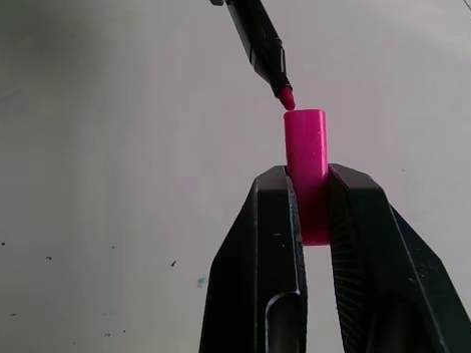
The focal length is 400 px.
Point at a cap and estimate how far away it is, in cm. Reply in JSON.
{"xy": [306, 160], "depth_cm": 9.5}
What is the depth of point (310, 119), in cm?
9.7
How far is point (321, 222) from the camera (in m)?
0.092
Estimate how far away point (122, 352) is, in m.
0.134
